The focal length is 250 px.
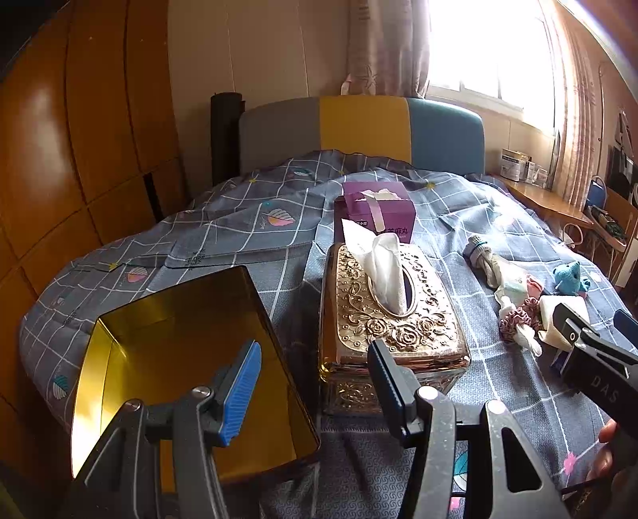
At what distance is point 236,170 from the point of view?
42.49 inches

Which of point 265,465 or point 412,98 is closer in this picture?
point 265,465

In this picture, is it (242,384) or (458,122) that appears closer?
(242,384)

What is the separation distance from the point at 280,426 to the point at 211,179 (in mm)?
1467

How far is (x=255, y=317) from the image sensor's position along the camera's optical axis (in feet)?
1.105

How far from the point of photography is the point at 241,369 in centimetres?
8.8

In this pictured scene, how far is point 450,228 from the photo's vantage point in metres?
0.505

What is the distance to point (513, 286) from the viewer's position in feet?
1.000

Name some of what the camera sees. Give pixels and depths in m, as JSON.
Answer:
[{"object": "gold tin", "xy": [191, 359], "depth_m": 0.283}, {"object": "embossed gold tissue box", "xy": [391, 315], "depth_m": 0.182}]

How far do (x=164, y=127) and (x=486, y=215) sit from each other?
61.79 inches

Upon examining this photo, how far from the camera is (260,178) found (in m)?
0.772

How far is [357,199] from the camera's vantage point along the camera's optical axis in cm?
30.1

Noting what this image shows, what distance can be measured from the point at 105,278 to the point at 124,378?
0.367 metres

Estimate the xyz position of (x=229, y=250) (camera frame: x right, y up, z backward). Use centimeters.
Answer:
(-17.7, 6.0, -49.3)

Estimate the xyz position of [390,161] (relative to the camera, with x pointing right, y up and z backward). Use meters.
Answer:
(0.317, 0.480, -0.885)

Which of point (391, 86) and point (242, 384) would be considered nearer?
point (242, 384)

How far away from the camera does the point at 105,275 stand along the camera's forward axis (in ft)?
1.578

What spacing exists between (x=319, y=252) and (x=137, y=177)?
108.2cm
